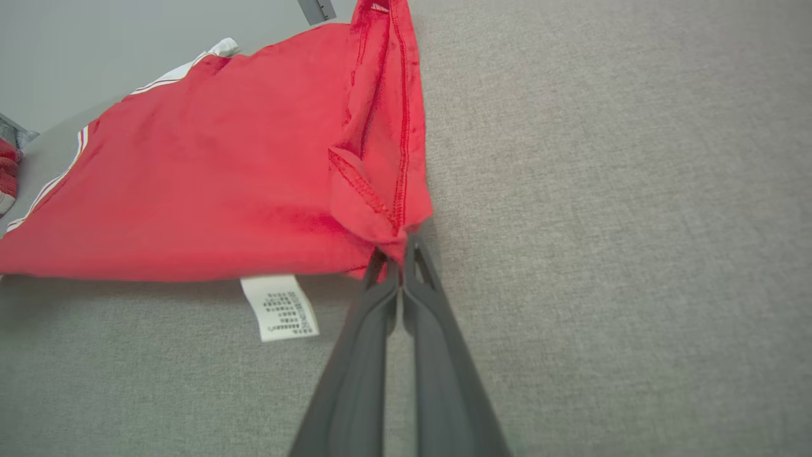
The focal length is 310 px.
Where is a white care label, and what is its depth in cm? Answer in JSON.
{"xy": [280, 307], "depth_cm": 14.1}
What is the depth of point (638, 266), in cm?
13.9
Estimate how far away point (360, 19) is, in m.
0.280
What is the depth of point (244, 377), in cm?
16.3
